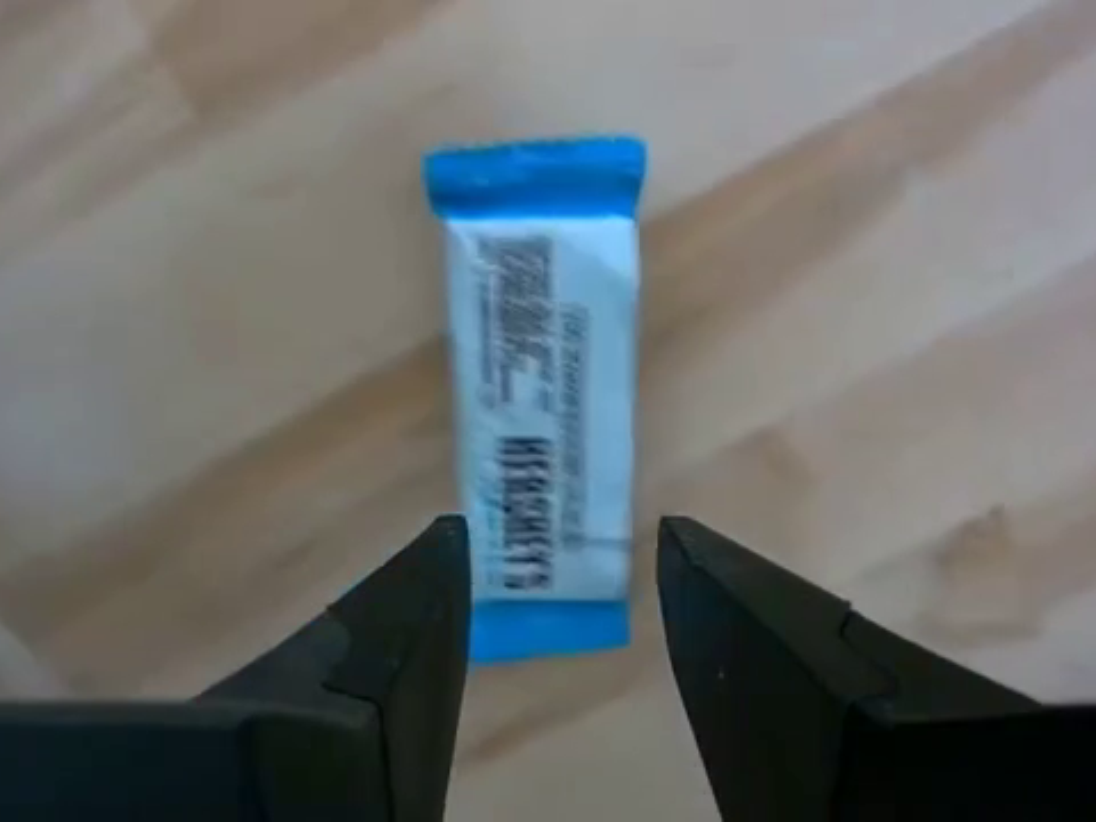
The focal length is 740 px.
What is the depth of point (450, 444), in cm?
13.5
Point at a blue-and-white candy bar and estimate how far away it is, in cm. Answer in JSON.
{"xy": [540, 343], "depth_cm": 11.9}
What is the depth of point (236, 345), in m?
0.124
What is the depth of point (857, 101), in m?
0.121
